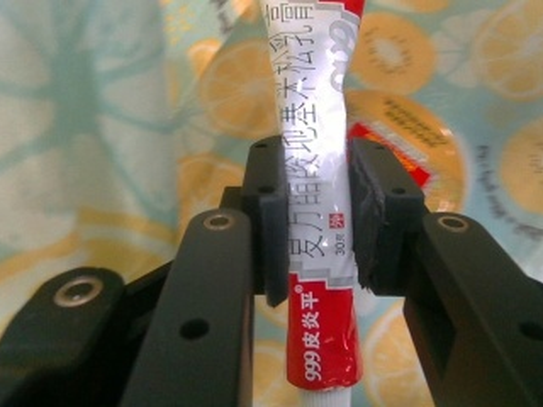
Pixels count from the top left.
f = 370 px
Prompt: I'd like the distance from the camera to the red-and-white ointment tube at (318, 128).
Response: 3.7 in

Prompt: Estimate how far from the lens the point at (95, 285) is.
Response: 2.6 in

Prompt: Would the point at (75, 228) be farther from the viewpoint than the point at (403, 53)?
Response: nope

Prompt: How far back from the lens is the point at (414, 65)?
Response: 7.0 in

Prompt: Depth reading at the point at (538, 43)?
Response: 6.3 in

